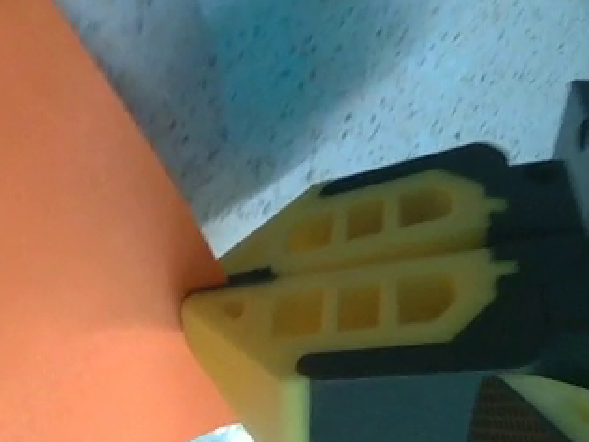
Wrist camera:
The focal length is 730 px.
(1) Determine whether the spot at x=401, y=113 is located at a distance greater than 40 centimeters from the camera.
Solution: no
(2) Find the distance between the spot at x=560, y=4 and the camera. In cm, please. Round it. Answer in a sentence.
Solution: The spot at x=560, y=4 sits 31 centimeters from the camera.
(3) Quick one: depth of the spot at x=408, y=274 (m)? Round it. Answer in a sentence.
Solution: In camera coordinates, the spot at x=408, y=274 has a depth of 0.14 meters.
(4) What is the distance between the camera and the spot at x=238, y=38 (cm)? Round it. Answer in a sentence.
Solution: Relative to the camera, the spot at x=238, y=38 sits at a depth of 16 centimeters.
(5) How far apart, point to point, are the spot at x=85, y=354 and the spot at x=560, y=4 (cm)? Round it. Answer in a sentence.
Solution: A straight line from the spot at x=85, y=354 to the spot at x=560, y=4 would be 25 centimeters long.
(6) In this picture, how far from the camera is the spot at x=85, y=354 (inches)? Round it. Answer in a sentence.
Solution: From the viewpoint of this photo, the spot at x=85, y=354 is 6 inches away.
